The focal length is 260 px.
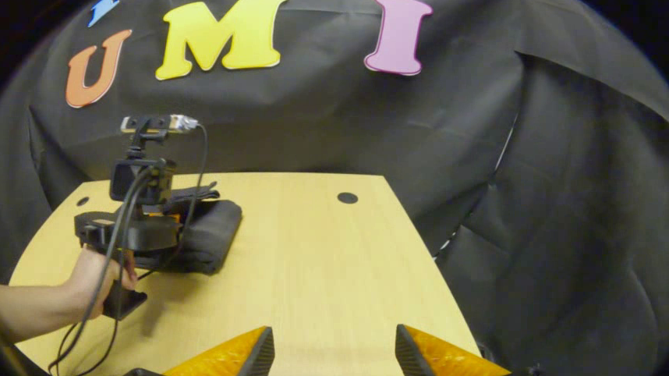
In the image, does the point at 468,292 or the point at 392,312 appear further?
the point at 468,292

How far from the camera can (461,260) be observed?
0.897 meters

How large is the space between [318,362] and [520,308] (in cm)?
86.6

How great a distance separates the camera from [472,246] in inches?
33.81

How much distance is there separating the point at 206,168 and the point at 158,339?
1.907 ft

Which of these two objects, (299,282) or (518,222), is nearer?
(299,282)

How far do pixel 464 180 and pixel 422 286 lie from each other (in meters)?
0.562

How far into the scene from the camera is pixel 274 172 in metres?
0.747

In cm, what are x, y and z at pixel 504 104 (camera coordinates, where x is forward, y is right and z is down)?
(67.6, 57.0, -35.6)

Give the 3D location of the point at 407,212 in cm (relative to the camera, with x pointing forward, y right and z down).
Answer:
(86.1, 25.9, 9.4)

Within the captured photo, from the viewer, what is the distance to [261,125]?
0.669m

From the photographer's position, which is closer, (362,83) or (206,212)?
(206,212)

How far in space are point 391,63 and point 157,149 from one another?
0.745 metres

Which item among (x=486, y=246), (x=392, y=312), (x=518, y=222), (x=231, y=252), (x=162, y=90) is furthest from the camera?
(x=486, y=246)

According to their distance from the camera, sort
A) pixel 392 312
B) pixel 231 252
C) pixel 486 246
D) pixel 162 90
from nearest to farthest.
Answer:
pixel 392 312, pixel 231 252, pixel 162 90, pixel 486 246

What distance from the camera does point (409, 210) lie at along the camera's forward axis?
85.8 cm

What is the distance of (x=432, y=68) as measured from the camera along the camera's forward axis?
0.622m

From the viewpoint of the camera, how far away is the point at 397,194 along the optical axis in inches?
32.53

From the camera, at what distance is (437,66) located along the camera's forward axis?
62.1 centimetres

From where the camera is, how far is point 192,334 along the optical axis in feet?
0.883

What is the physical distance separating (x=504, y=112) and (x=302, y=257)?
0.825 metres

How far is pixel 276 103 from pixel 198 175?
1.144 feet

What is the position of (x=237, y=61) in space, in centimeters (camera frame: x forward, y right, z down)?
(56.5, -25.7, -40.4)
